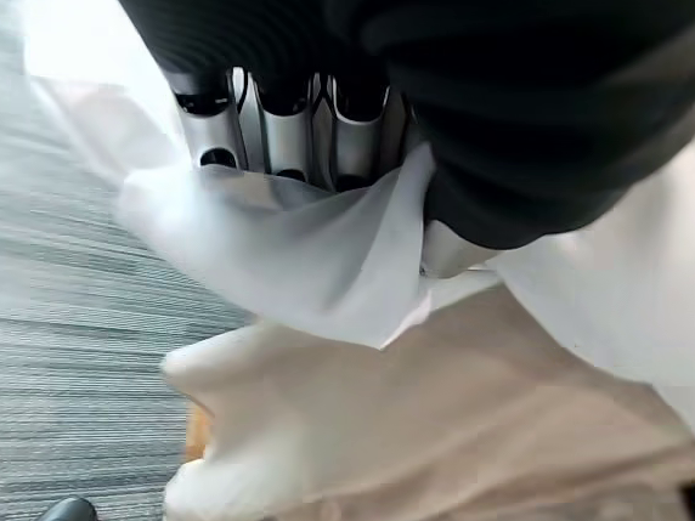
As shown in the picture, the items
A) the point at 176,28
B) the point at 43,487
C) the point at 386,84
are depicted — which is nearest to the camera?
the point at 176,28

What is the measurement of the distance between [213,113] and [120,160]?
52mm

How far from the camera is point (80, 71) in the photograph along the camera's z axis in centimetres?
13.6

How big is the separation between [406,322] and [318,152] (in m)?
0.06

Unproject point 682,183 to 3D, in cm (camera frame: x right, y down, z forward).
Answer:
(10.2, -2.3, 11.6)

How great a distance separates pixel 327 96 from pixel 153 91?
7.2 centimetres

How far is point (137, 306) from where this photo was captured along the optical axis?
0.59 meters

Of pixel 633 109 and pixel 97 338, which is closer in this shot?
pixel 633 109

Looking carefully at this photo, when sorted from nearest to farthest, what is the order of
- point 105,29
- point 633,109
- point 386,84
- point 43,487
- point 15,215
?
1. point 633,109
2. point 386,84
3. point 105,29
4. point 43,487
5. point 15,215

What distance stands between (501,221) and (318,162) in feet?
0.21

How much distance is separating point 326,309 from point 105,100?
10.5 cm

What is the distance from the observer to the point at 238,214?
0.367ft

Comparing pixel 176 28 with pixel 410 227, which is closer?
pixel 176 28

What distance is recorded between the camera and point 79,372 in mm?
520

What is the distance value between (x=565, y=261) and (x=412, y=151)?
0.219ft

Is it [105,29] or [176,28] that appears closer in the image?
[176,28]

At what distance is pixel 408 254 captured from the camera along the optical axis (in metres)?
0.10

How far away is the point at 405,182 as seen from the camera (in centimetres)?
9.6

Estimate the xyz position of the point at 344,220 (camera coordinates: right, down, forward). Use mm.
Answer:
(-1, -11, 108)

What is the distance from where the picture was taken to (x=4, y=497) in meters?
0.43

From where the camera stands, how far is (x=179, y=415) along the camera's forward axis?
550 mm

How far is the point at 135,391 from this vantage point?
539mm

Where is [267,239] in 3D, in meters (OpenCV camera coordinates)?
(-0.023, -0.006, 0.110)
